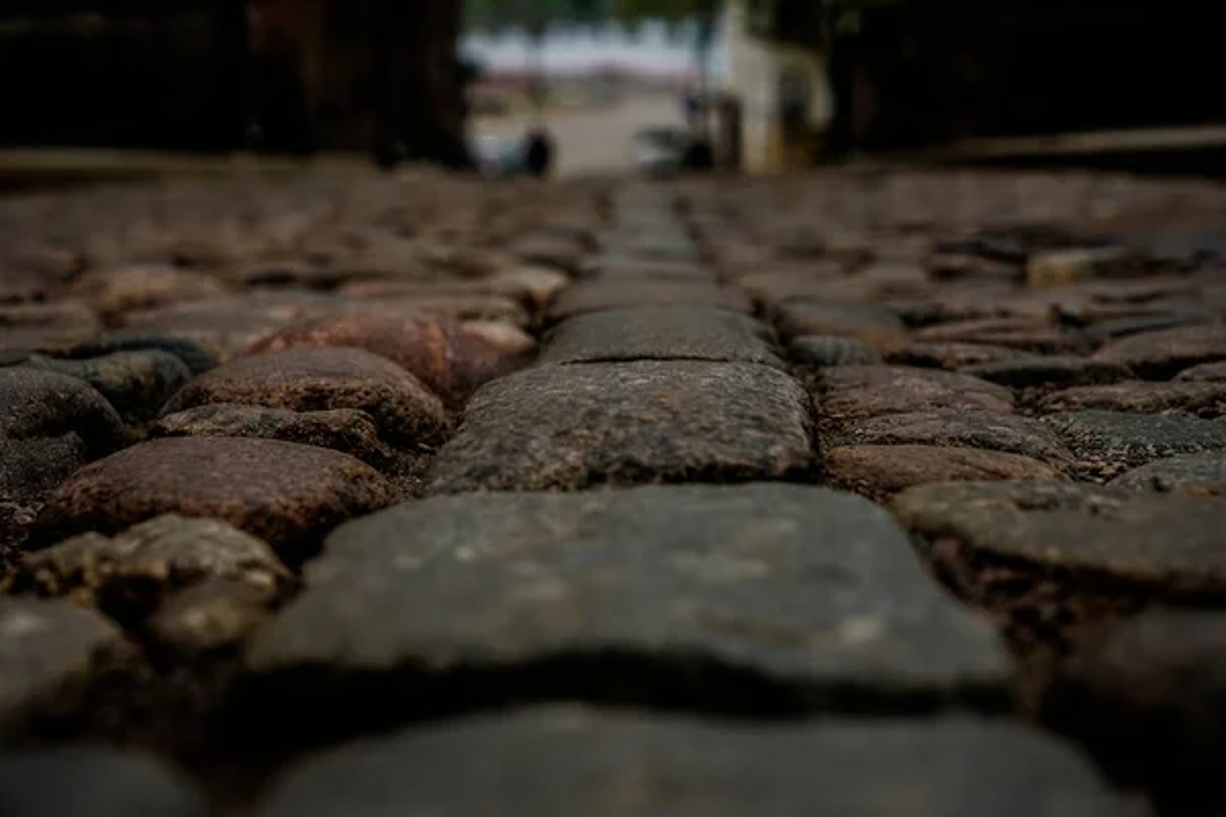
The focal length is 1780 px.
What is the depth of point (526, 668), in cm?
55.7
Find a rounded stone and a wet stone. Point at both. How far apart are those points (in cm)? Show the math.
Rounded stone: at (219, 491), depth ≈ 70.2 cm
Wet stone: at (642, 601), depth ≈ 59.0 cm
Difference in the image plane ≈ 16.8 cm
Depth difference = 70.2 − 59.0 = 11.2 cm
Straight-line distance = √(difference in the image plane² + depth difference²) = √(16.8² + 11.2²) = 20.2 cm
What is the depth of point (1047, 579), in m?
0.63
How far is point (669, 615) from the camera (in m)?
0.58
